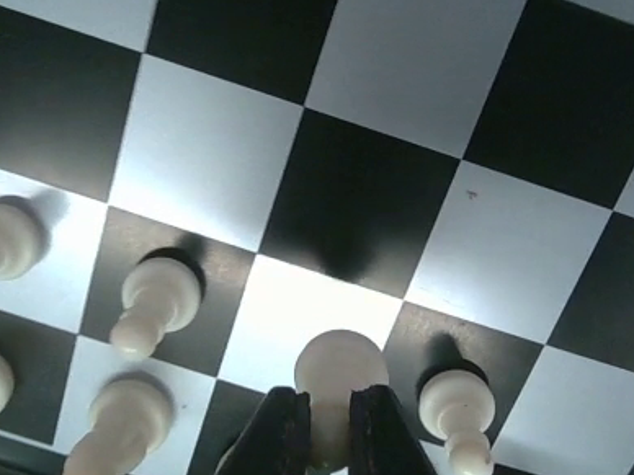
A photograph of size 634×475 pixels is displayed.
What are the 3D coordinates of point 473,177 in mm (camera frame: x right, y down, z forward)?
(30, -12, 122)

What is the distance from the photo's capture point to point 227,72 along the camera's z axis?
0.118 metres

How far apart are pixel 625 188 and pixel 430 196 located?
3.7 cm

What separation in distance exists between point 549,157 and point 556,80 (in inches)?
0.57

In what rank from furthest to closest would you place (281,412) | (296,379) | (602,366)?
(602,366), (296,379), (281,412)

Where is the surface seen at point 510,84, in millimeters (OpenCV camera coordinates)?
(36, -28, 115)

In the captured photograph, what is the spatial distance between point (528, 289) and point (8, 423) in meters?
0.120

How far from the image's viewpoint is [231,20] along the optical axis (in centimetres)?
11.5

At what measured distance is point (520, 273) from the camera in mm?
129

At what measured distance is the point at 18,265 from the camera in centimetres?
12.8

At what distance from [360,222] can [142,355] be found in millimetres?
48

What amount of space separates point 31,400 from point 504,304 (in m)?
0.107

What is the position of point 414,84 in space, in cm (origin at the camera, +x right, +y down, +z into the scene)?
(1.8, -2.8, 11.6)

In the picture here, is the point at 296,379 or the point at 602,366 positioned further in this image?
the point at 602,366

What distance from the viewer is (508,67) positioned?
4.50 inches

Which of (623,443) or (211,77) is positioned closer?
(211,77)

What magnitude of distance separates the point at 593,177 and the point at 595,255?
0.016 m

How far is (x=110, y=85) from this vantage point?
120 millimetres

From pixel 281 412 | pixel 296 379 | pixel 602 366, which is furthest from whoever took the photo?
pixel 602 366

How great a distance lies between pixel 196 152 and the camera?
12.4cm

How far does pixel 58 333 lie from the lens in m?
0.141

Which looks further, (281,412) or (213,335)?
(213,335)

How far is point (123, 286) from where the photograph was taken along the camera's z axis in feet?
0.432
